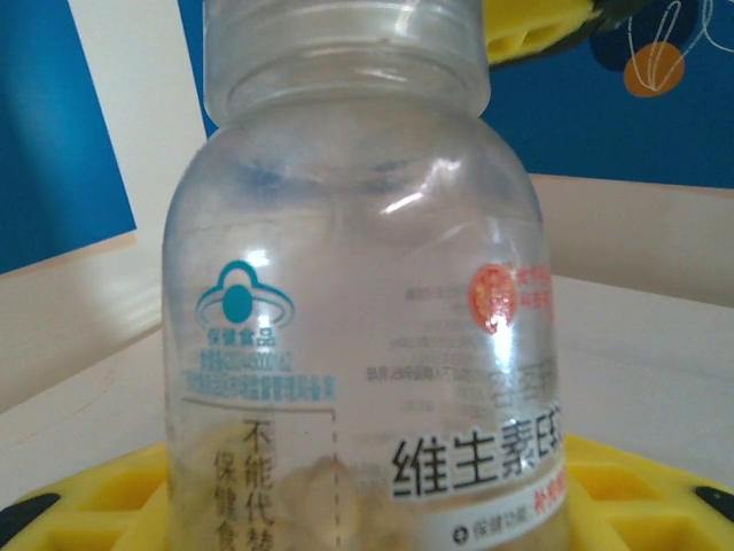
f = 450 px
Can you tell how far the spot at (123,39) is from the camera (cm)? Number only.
49.3

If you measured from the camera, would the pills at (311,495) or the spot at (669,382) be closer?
pills at (311,495)

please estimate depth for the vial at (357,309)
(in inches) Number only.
1.9

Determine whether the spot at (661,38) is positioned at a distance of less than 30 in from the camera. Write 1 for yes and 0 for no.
1

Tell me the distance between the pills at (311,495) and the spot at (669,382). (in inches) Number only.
18.6

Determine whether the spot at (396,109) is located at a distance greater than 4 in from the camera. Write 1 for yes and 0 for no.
0

